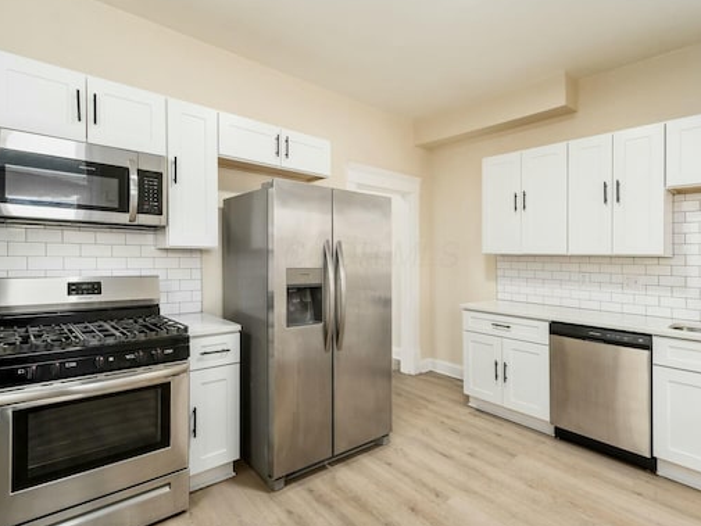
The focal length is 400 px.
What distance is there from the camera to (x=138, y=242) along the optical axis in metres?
2.69

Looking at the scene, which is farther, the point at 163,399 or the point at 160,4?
the point at 160,4

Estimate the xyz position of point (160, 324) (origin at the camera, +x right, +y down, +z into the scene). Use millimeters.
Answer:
(-1084, 347, 2344)

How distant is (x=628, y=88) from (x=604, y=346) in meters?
2.11

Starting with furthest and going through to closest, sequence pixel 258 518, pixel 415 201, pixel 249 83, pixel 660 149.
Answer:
pixel 415 201, pixel 249 83, pixel 660 149, pixel 258 518

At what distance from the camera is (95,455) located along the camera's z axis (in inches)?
77.6

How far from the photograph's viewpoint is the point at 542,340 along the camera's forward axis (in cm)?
304

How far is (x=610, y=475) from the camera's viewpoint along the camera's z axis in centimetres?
250

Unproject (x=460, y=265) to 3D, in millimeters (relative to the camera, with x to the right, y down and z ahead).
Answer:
(1262, 28, 4469)

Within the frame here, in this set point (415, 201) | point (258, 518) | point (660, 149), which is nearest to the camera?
point (258, 518)

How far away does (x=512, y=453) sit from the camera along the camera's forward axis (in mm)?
2813

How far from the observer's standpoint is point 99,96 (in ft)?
7.42

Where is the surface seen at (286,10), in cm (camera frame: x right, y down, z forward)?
(-41, -163, 254)

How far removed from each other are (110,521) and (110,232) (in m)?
1.59

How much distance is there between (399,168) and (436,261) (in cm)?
120

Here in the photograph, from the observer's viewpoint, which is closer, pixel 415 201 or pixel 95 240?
pixel 95 240

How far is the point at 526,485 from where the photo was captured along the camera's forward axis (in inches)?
95.6

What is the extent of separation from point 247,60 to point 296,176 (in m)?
0.99

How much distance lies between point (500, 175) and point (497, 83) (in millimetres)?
818

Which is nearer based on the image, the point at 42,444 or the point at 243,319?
the point at 42,444

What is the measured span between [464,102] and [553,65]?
95cm

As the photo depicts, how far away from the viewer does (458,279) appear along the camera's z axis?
4.49m

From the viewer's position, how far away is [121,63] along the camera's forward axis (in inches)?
103
